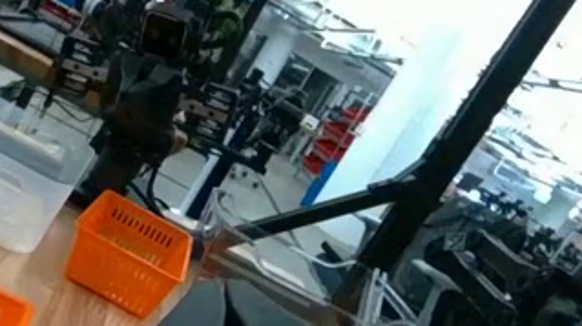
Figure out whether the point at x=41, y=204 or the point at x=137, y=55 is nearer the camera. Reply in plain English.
Should be the point at x=41, y=204.
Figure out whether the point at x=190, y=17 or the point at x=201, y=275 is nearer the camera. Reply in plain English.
Should be the point at x=190, y=17.
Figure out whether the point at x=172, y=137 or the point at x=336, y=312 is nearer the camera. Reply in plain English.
Should be the point at x=172, y=137.
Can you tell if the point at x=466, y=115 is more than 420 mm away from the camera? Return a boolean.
true
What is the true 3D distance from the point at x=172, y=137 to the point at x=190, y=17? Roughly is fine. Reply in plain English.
Somewhere around 129 mm.
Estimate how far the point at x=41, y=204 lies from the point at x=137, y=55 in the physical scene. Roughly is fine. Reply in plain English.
Approximately 207 mm.
